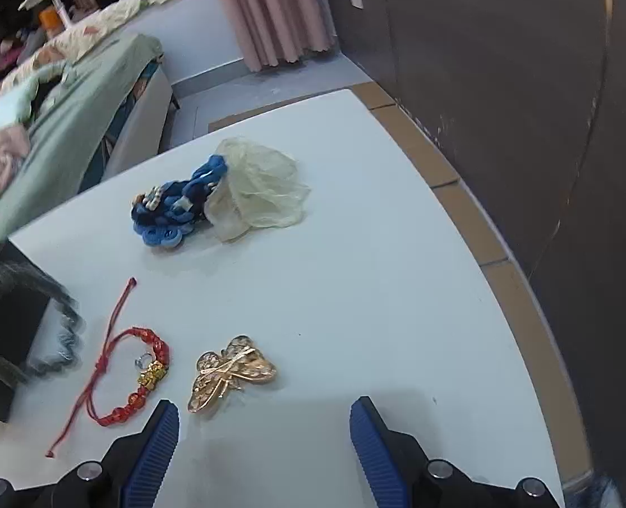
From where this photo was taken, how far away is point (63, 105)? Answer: Depth: 25.3 inches.
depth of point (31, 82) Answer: Approximately 25.4 inches.
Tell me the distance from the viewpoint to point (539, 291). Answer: 22.6 inches from the camera.
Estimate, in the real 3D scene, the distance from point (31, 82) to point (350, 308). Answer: I'd say 42.3 inches.
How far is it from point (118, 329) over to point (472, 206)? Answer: It's about 30.8 inches.
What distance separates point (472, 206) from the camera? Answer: Roughly 29.8 inches from the viewpoint.
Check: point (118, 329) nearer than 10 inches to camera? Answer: Yes.
